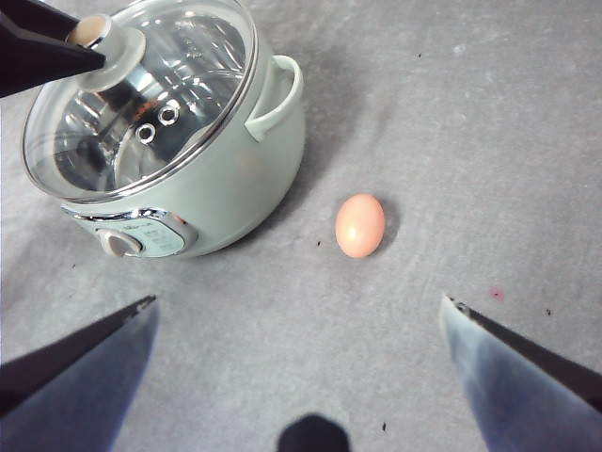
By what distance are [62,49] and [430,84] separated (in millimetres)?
329

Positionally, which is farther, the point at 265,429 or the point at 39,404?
the point at 265,429

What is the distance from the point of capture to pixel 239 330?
0.39 metres

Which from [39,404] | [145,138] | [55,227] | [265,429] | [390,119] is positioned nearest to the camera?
[39,404]

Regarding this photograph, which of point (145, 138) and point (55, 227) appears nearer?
point (145, 138)

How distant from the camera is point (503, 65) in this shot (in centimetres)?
41.7

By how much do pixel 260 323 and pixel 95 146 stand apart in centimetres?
24.8

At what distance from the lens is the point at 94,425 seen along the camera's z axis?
0.10m

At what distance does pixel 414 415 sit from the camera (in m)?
0.31

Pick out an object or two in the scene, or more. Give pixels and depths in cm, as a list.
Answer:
- egg [360,224]: 35.4 cm

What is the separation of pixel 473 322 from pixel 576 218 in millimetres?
276

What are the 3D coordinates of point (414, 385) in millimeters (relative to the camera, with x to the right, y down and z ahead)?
(80, 121, 321)

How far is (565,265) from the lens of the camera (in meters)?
0.32

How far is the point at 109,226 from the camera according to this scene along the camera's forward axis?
1.133 feet

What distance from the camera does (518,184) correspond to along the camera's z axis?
0.36m

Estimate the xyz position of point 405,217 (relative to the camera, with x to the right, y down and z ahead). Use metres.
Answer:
(0.088, -0.007, 0.383)

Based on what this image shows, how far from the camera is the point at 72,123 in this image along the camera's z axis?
42.3 centimetres

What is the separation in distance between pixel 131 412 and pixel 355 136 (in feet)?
1.12
